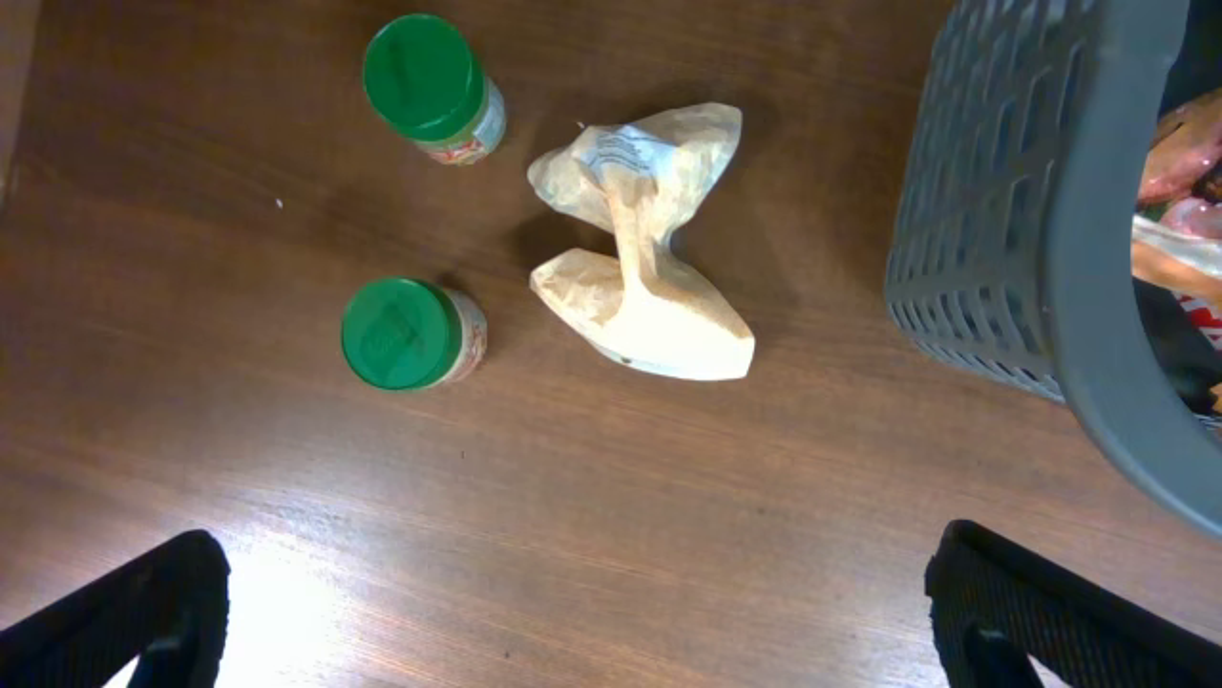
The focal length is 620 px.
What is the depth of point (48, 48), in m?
0.467
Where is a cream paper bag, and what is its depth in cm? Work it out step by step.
Pixel: (631, 180)
Opposite edges: (631, 125), (646, 371)
Apparent span = sqrt((646 - 631)^2 + (371 - 125)^2) = 246 px
True span: about 15.1 cm
Distance = focal length * true span / apparent span = 620 * 15.1 / 246 = 38.1 cm
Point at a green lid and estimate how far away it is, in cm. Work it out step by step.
Pixel: (422, 65)
Opposite edges: (379, 32), (468, 122)
Apparent span = sqrt((468 - 379)^2 + (122 - 32)^2) = 127 px
True span: about 7.1 cm
Distance = focal length * true span / apparent span = 620 * 7.1 / 127 = 34.7 cm
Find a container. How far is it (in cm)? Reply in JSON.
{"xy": [1045, 325], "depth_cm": 13.9}
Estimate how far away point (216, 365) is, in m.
0.454
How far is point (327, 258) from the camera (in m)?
0.446
